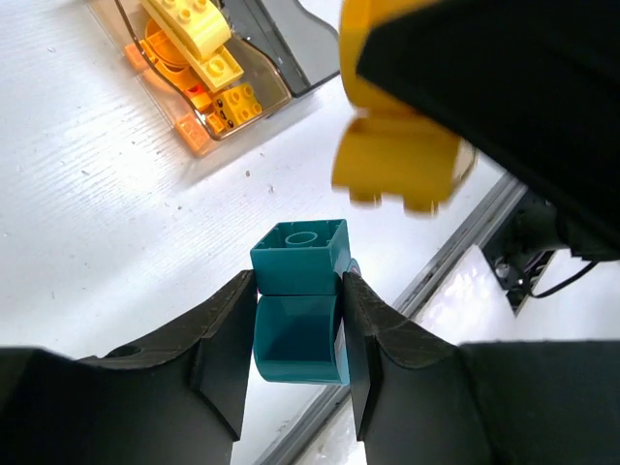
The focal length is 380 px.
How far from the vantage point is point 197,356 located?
0.07m

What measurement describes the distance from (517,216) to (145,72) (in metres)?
0.50

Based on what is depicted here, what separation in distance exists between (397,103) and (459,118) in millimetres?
19

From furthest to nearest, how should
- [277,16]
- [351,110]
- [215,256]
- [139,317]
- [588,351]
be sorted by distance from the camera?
[351,110] > [277,16] > [215,256] > [139,317] > [588,351]

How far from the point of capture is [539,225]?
514mm

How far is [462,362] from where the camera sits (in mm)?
37

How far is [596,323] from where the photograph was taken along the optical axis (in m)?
0.66

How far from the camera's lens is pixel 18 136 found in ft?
0.87

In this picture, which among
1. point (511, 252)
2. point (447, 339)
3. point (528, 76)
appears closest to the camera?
point (528, 76)

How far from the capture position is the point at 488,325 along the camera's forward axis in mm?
505

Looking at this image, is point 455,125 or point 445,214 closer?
point 455,125

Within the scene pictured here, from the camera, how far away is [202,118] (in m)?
0.32

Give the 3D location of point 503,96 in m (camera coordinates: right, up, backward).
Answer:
(0.037, 0.028, -0.073)

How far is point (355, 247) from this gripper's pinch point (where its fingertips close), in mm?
262

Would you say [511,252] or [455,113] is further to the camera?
[511,252]

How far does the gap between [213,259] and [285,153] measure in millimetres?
126

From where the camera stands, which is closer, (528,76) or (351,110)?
(528,76)

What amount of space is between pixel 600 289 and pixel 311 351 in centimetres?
74.7

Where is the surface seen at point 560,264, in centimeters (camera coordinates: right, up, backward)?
(40.4, -4.4, -61.3)

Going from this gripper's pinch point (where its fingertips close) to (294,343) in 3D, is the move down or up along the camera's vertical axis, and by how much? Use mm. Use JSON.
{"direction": "down", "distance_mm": 22}

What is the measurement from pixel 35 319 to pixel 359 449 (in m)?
0.26

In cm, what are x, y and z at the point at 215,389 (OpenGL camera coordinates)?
(-2.2, -3.5, -8.6)

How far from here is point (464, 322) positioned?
1.581 ft

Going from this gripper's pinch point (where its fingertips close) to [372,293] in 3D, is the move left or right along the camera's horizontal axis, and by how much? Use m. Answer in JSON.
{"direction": "right", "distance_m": 0.024}

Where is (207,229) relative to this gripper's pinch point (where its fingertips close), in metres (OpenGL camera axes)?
(-0.085, 0.024, -0.179)

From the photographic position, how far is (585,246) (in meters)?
0.46

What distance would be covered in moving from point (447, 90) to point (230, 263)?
0.924 feet
